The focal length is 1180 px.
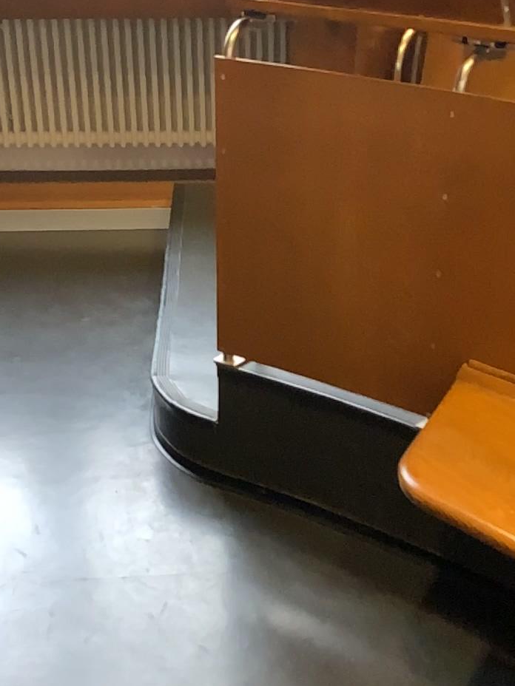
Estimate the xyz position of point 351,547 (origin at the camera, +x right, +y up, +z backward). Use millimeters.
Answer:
(205, -446, -2547)

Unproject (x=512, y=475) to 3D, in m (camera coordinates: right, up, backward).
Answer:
(0.41, -0.22, -1.89)

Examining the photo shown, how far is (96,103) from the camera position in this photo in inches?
182

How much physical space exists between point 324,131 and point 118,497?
101 centimetres

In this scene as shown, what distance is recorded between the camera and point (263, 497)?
107 inches

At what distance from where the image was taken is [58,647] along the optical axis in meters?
2.26

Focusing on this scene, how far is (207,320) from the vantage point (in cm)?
320

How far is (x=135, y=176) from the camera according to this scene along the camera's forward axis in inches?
185

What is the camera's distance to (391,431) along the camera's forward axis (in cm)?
241

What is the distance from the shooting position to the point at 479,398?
6.89ft

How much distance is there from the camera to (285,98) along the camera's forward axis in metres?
2.29

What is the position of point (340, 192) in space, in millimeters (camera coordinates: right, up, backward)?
(162, 293, -2292)

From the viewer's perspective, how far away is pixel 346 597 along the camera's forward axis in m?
2.39
